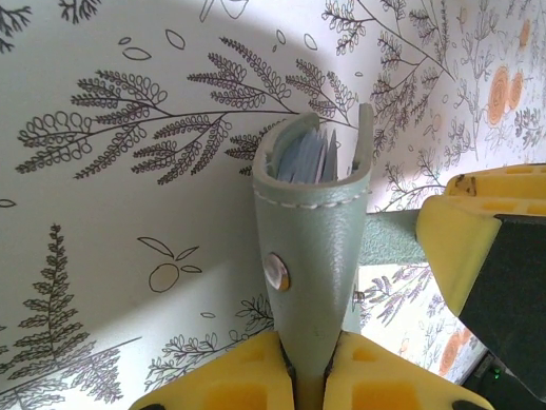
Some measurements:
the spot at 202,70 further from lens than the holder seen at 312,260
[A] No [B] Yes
[B] Yes
